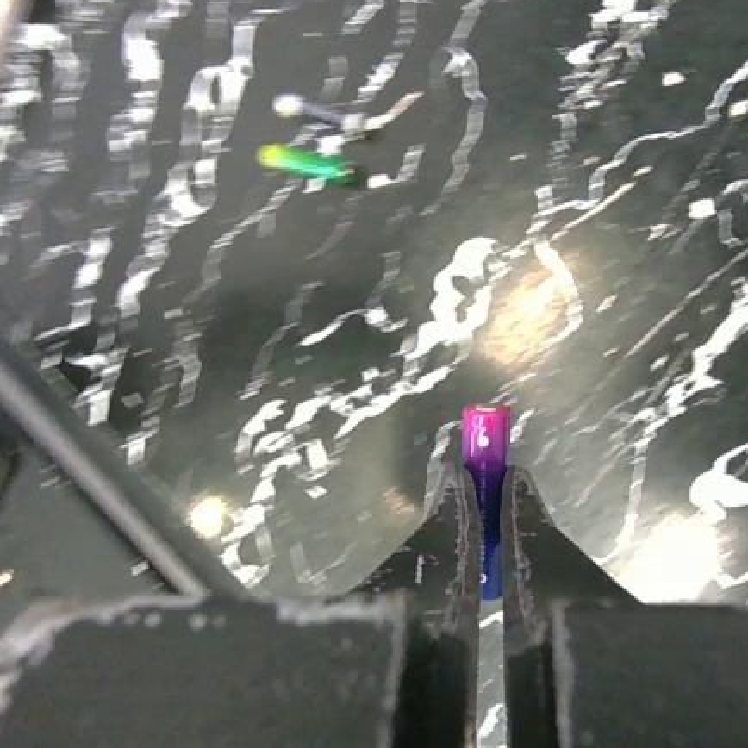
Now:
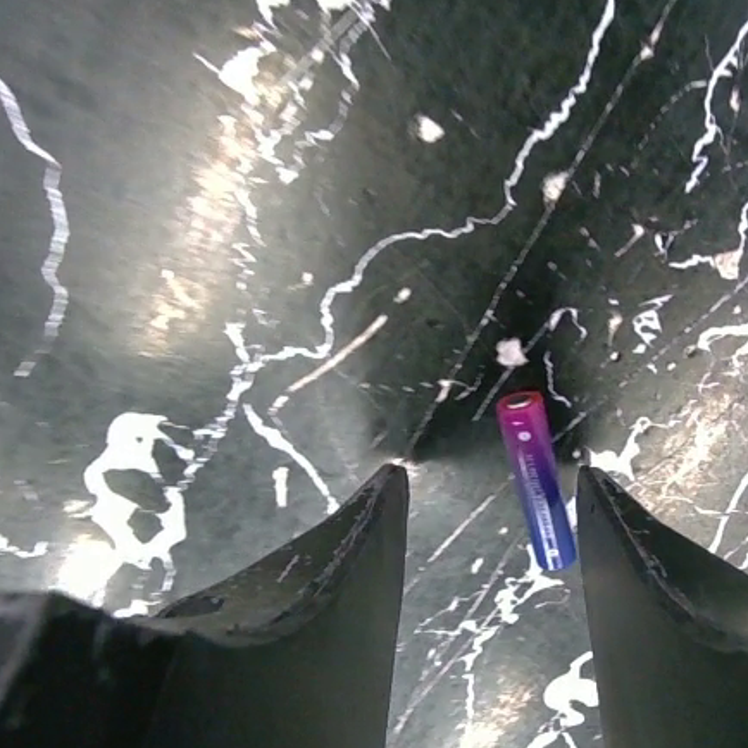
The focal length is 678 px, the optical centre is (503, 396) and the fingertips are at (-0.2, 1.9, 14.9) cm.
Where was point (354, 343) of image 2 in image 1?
[610, 198]
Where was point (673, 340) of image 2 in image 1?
out of view
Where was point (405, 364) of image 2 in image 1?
[639, 213]
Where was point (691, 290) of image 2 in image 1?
out of view
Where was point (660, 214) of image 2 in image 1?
out of view
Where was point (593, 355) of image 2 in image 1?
out of view
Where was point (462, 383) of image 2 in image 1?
[673, 226]
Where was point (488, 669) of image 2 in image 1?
[654, 456]
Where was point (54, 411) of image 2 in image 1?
[434, 236]
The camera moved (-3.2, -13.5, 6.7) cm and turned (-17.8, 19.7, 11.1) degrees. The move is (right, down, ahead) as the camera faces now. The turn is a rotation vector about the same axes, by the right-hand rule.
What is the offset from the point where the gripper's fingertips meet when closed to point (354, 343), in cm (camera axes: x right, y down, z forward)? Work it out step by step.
Same point in image 1: (610, 198)
Lens distortion: small
Without the rotation = (610, 198) rotated by (17.8, -19.7, -11.1) degrees = (301, -65)
Shift in y = -65 - 343 = -408 px
Pixels from centre = -65 - 396 = -461 px
Depth = (focal length × move down - pixels from centre × move ahead) / shift = (678 × (-13.5) - (-461) × 6.7) / (-408) = (-9153 - (-3088.7)) / (-408) = -6064.3 / (-408) = 14.9 cm
Right of the camera = (x - centre x) × depth / focal length = (354 - 503) × 14.9 / 678 = -3.3 cm
Down from the camera = (y - centre y) × depth / focal length = (343 - 396) × 14.9 / 678 = -1.2 cm
From the fingertips = (right, down, depth) - fingertips = (-3.3, -1.2, 14.9) - (-0.2, 1.9, 14.9) = (-3.1, -3.1, 0.0) cm
Between the fingers? no
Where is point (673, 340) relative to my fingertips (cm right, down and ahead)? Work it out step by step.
Same point in image 1: out of view, so can't triangulate
Estimated depth ≈ 14.7 cm
Right of the camera = (x - centre x) × depth / focal length = (673 - 503) × 14.7 / 678 = 3.7 cm
Down from the camera = (y - centre y) × depth / focal length = (340 - 396) × 14.7 / 678 = -1.2 cm
From the fingertips = (right, down, depth) - fingertips = (3.7, -1.2, 14.7) - (-0.2, 1.9, 14.9) = (3.9, -3.1, -0.2) cm
Between the fingers? no
